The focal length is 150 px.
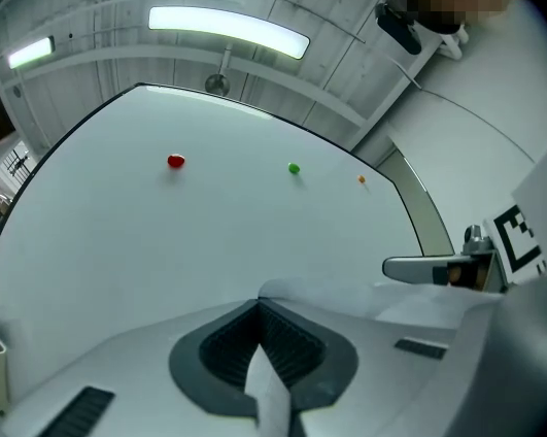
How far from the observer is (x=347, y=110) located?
136.1cm

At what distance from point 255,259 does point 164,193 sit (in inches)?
7.05

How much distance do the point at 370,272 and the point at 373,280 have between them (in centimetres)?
2.0

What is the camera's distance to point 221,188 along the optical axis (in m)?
0.260

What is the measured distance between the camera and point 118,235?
15.3 centimetres

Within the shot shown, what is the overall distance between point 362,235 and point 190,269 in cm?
37.9

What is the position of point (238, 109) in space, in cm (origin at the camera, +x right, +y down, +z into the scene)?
(-10.5, -35.0, 43.0)

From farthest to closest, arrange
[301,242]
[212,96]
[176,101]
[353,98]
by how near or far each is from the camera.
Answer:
[353,98] → [212,96] → [176,101] → [301,242]

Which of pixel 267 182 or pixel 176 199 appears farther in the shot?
pixel 267 182

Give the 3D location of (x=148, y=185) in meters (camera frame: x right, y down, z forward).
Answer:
(-0.201, -0.056, 0.204)

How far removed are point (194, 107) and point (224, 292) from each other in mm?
474

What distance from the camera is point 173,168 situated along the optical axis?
237 mm

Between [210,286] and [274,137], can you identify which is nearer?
[210,286]

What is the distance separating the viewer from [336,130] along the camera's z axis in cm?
170.5

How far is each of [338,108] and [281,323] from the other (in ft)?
6.107

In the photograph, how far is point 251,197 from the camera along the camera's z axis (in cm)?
27.6

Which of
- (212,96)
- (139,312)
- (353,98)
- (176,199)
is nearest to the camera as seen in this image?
(139,312)

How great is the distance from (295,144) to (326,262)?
1.136 ft

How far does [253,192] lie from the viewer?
0.931ft

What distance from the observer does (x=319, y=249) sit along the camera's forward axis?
0.924 feet

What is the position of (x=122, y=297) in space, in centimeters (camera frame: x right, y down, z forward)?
(-18.1, 9.7, 12.4)

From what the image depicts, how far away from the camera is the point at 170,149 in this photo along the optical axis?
25.3 centimetres

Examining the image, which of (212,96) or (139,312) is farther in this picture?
(212,96)
